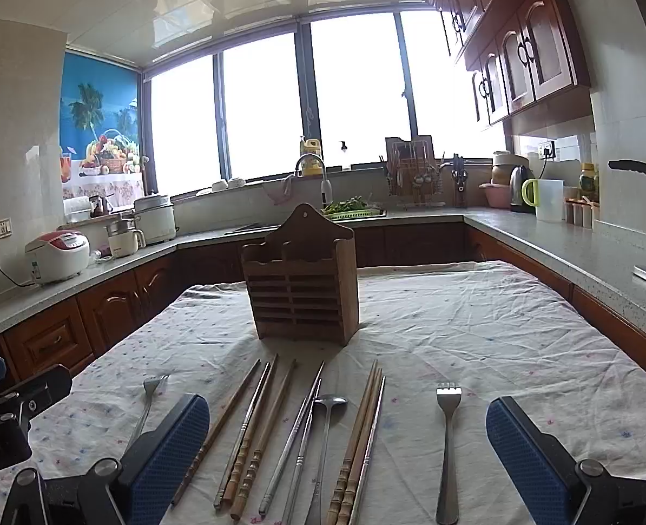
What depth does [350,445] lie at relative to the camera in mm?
243

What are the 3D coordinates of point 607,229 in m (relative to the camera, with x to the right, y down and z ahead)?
(0.807, -0.126, 0.697)

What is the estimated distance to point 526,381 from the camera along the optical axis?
28.0cm

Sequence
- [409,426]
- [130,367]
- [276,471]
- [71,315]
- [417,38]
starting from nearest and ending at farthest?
[276,471]
[409,426]
[130,367]
[71,315]
[417,38]

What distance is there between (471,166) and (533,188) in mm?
796

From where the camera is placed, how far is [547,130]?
137.1 centimetres

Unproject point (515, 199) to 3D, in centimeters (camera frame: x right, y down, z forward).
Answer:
(90.6, -32.2, 138.1)

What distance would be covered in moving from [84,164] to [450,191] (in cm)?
226.3

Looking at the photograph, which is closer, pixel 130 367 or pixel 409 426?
pixel 409 426

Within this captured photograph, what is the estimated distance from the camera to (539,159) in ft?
4.912

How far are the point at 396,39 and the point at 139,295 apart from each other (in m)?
2.214

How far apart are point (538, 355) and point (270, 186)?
1925 mm

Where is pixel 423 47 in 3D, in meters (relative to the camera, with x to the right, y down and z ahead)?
(0.653, -1.511, 1.879)

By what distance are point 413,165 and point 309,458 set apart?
1.704 m

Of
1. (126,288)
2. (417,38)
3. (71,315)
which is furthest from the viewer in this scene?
(417,38)

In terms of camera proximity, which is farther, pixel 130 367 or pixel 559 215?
pixel 559 215

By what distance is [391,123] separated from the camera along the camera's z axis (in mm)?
2038

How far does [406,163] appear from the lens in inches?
67.93

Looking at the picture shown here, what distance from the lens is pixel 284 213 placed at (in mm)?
2073

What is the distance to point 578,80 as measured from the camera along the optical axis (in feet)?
2.146

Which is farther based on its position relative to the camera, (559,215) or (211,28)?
(211,28)

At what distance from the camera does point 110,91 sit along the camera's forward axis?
1848 mm

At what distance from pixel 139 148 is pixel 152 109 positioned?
1.169 feet
